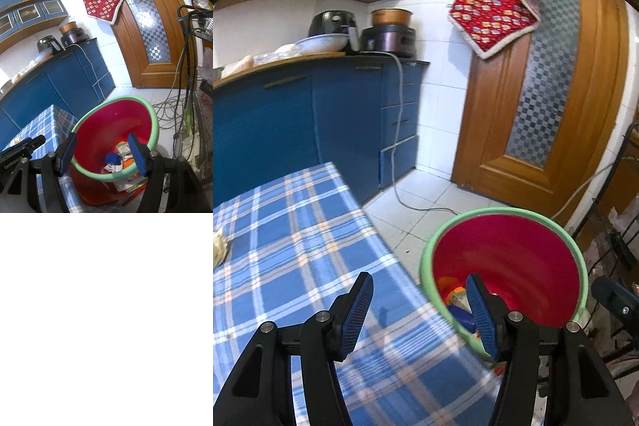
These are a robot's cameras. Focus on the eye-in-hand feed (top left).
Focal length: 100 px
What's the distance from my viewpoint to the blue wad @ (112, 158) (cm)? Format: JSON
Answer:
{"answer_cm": 34}
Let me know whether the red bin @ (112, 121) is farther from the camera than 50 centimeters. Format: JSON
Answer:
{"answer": false}
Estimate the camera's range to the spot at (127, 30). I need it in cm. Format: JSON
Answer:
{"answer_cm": 79}
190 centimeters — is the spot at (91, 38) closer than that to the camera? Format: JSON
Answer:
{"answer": true}
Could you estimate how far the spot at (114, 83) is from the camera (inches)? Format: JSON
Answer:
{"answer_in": 58}
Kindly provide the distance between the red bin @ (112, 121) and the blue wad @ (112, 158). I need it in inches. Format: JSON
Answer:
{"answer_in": 6}
